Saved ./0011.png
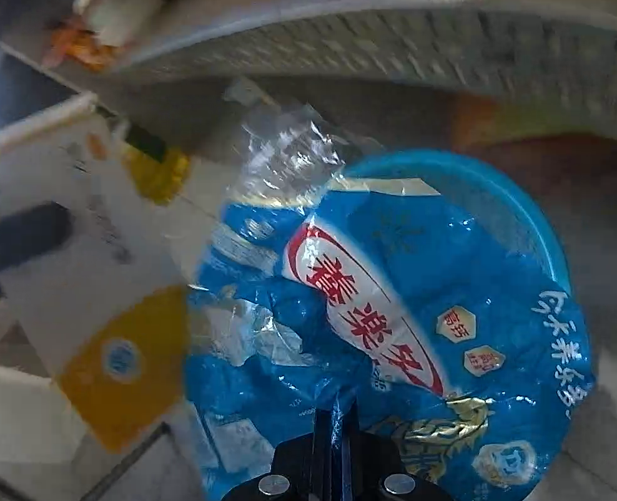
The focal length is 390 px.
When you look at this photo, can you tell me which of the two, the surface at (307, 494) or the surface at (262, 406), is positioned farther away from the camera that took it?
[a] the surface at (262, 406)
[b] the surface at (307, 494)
a

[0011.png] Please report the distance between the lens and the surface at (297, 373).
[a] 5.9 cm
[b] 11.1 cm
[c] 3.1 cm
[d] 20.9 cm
b

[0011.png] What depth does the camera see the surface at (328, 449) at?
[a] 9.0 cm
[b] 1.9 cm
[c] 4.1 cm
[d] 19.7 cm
a

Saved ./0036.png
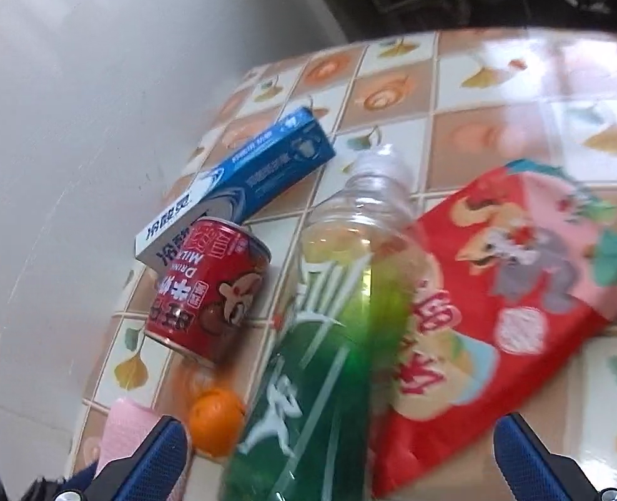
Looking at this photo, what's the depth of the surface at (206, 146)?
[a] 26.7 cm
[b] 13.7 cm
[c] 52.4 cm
c

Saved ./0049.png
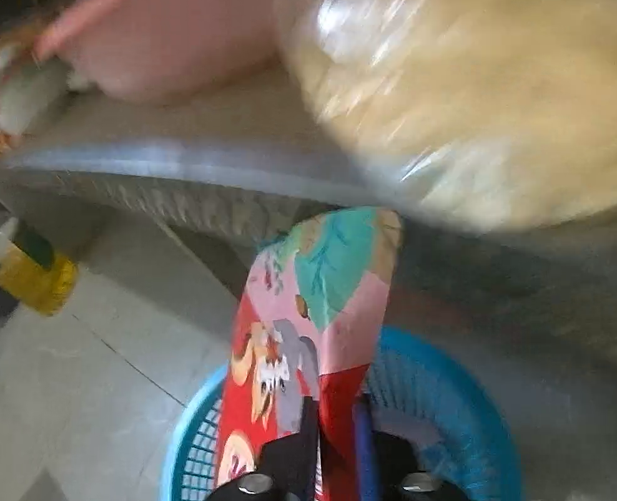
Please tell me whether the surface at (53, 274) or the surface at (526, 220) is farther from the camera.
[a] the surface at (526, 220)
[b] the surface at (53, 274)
b

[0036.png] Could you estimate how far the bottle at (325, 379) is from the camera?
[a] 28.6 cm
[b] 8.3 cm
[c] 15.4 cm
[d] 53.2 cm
c

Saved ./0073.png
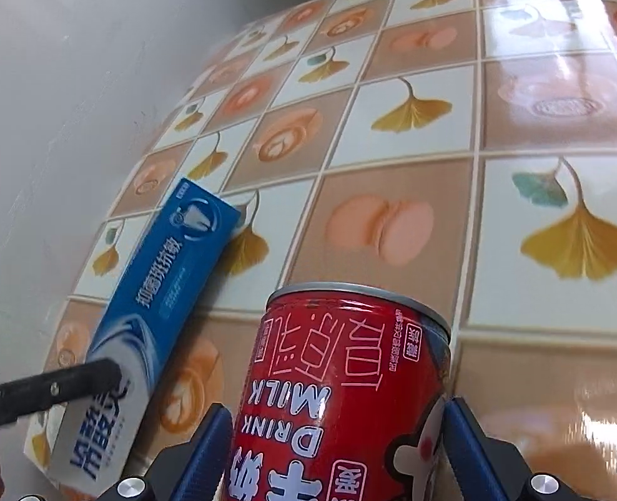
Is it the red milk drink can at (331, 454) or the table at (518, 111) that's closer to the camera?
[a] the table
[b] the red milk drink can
b

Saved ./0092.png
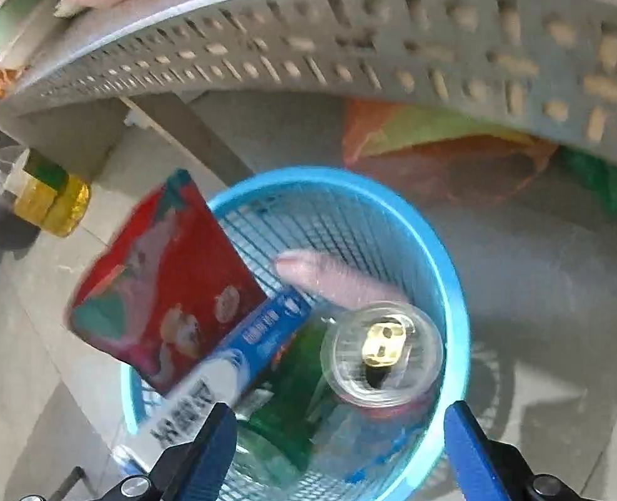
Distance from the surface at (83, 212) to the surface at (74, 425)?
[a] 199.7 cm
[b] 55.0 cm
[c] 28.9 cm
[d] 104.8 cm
b

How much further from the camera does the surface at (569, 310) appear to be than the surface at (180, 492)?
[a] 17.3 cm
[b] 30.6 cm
b

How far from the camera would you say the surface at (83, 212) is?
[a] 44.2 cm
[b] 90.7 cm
b

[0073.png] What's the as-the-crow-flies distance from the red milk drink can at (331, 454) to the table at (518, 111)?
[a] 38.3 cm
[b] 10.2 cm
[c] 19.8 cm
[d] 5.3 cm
c

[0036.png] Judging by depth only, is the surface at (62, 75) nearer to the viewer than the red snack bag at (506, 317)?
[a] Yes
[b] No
b

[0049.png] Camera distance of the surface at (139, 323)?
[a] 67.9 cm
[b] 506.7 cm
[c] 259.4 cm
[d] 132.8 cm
a

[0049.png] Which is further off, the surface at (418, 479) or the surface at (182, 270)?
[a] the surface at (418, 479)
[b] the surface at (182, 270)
b

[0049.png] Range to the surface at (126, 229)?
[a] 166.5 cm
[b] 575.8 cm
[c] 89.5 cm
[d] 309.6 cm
c

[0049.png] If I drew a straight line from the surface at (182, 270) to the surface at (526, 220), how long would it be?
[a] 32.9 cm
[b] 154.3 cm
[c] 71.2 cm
c

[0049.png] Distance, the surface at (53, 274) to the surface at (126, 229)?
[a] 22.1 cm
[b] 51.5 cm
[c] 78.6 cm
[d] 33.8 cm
a

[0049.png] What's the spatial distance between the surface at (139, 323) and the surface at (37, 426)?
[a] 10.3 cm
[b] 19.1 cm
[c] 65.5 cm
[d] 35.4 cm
d

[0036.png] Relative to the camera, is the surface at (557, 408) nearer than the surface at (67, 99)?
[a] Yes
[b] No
a

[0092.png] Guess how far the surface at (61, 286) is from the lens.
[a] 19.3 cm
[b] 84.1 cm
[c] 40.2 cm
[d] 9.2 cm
b

